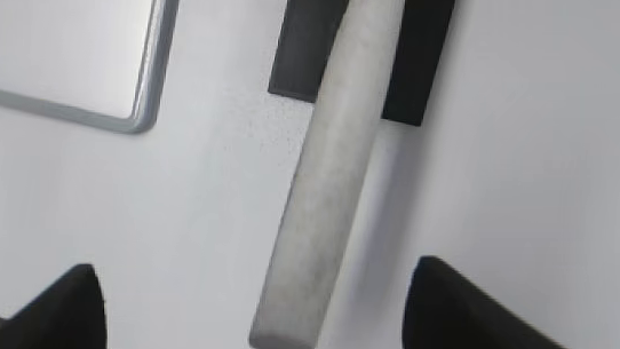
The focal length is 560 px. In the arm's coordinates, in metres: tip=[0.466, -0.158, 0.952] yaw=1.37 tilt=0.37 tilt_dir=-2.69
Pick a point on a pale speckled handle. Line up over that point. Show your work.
Pale speckled handle: pixel (317, 222)
Spot straight below the gripper: (277, 274)
Error right in the picture ≈ 0.010 m
Error up in the picture ≈ 0.014 m
Picture right, in the arm's axes = (cos(yaw), sin(yaw)) = (cos(1.37), sin(1.37)) = (0.199, 0.980)
Picture up, in the arm's axes = (-sin(yaw), cos(yaw)) = (-0.980, 0.199)
Move = error right × picture right + error up × picture up = 0.010 × (0.199, 0.980) + 0.014 × (-0.980, 0.199) = (-0.012, 0.013) m
Goal = tip + move = (0.466, -0.158) + (-0.012, 0.013) = (0.454, -0.145) m
Distance to move = √((-0.012)² + 0.013²) = 0.018 m
Lined up already (within 0.02 m)? 0.018 < 0.02, so yes
